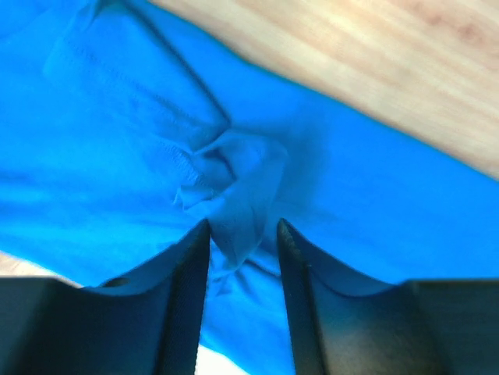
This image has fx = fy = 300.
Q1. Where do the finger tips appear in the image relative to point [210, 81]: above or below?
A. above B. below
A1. B

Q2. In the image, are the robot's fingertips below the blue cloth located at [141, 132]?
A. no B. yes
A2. B

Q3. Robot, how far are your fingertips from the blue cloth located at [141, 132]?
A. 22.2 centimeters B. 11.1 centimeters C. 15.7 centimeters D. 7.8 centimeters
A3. D

